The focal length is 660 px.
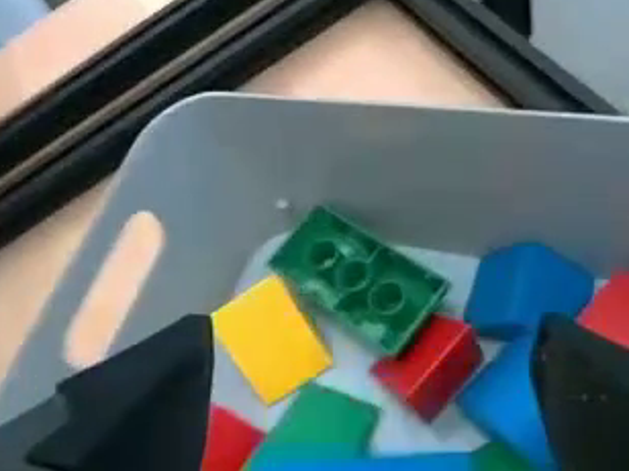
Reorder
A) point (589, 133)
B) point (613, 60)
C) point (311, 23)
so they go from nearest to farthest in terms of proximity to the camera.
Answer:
point (589, 133)
point (311, 23)
point (613, 60)

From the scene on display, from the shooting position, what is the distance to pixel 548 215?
21.2 centimetres

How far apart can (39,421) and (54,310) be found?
0.155 meters

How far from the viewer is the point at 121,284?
31.6 cm

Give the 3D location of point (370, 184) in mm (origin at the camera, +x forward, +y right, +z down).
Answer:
(236, 20, -18)

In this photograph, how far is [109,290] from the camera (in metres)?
0.318

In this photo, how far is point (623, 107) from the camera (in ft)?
4.089

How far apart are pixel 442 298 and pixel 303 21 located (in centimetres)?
19.0

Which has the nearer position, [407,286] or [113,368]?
[113,368]

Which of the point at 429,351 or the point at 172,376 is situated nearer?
the point at 172,376

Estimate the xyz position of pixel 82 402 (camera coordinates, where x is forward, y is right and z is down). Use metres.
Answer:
(0.072, -0.025, 0.018)

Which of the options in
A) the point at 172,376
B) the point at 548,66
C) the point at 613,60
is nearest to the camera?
the point at 172,376

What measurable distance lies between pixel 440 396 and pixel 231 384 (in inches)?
3.35

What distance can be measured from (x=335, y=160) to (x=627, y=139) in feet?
0.313

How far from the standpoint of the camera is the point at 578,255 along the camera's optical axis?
223 millimetres

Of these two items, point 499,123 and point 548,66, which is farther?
point 548,66

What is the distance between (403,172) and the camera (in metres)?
0.223

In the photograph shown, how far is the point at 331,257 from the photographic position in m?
0.254

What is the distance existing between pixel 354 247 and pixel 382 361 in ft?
0.145

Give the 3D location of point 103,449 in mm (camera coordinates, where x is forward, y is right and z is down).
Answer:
(63, -20, 20)

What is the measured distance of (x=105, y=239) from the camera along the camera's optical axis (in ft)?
0.733

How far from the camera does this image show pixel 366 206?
0.249 m

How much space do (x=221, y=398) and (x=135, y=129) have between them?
0.520 ft
